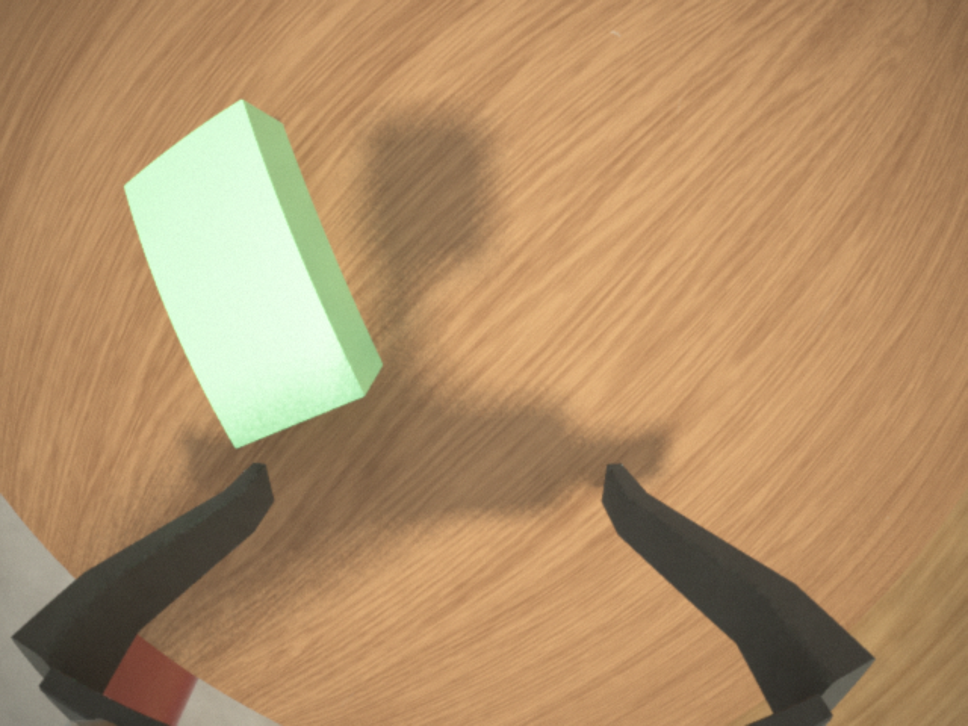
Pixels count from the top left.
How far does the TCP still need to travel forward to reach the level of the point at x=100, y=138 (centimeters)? 0.7cm
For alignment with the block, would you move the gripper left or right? Left
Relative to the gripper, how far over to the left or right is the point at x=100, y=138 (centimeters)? Left 11.5cm
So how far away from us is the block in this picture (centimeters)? 8.5cm
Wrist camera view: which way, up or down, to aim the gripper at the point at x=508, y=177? Up
